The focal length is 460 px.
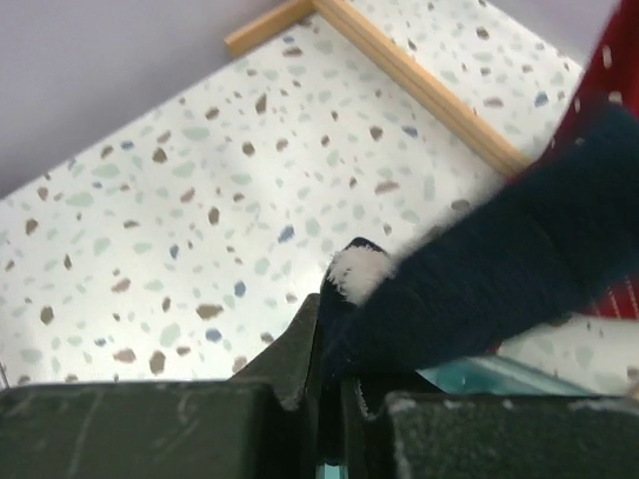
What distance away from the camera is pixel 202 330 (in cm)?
45.0

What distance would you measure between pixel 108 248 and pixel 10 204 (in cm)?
15.1

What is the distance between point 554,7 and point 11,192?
71.6 centimetres

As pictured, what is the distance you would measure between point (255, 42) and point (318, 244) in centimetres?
31.3

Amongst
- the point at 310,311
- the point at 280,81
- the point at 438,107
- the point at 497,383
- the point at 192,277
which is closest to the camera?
the point at 310,311

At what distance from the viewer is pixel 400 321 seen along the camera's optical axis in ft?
0.260

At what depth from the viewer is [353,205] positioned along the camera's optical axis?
1.607 feet

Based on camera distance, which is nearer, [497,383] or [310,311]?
[310,311]

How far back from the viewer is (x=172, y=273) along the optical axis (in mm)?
481

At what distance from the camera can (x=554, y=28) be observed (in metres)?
0.563

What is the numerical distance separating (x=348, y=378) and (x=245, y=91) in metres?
0.551

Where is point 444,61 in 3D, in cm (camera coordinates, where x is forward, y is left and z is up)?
(56.5, -15.3, 21.8)

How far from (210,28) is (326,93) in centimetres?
17.8

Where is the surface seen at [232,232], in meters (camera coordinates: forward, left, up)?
(0.494, 0.092, 0.007)

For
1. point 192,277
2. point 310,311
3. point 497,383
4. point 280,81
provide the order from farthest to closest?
point 280,81
point 192,277
point 497,383
point 310,311

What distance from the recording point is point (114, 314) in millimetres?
469

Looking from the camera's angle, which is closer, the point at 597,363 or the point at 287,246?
the point at 597,363

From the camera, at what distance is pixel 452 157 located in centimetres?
50.1

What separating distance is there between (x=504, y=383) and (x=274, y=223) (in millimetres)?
274

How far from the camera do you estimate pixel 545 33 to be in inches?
22.25

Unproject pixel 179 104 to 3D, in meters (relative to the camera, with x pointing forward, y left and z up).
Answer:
(0.587, 0.175, 0.169)

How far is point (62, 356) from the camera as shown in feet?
1.496

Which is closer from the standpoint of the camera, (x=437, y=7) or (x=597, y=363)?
(x=597, y=363)
